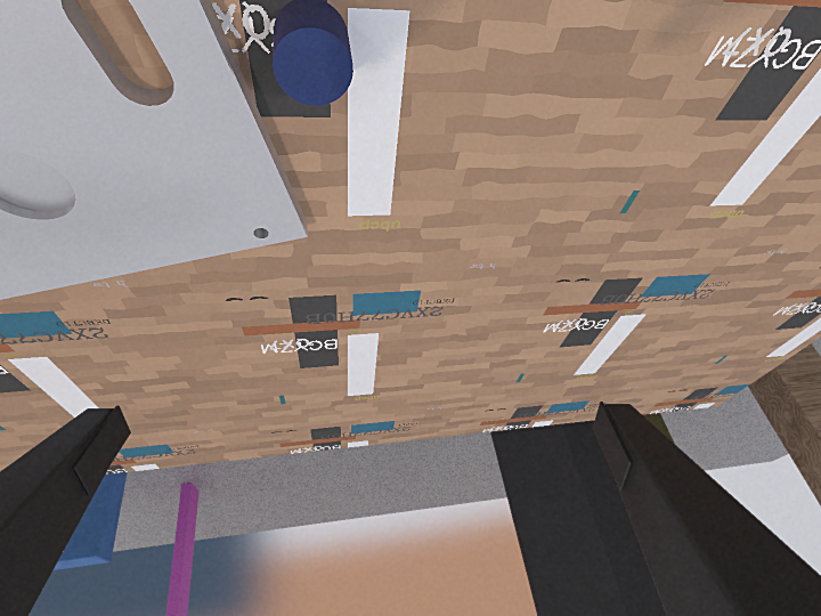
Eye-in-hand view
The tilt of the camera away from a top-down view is 56°.
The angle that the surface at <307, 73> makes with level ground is 0°.
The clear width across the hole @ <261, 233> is 0.008 metres.
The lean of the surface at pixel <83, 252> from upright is 90°.
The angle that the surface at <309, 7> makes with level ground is 90°.
